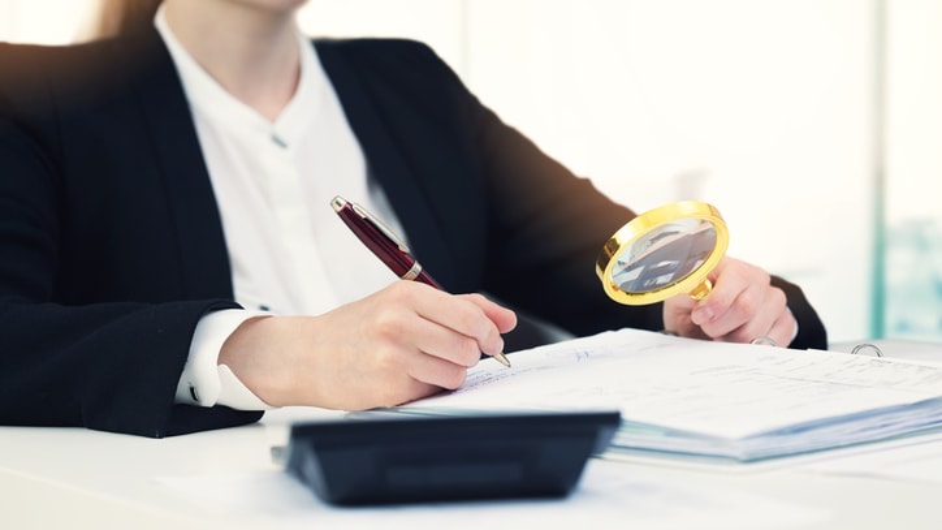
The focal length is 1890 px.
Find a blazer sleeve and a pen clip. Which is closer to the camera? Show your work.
Blazer sleeve: pixel (508, 201), depth ≈ 166.6 cm
Pen clip: pixel (380, 227), depth ≈ 111.4 cm
Depths: 111.4 < 166.6
Closer to the camera: pen clip
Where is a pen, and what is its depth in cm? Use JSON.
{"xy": [387, 246], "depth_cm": 112.1}
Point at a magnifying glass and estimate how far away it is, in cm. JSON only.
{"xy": [664, 254], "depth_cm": 114.6}
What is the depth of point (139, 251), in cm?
140.1
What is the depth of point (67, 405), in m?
1.077
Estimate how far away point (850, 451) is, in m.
0.931
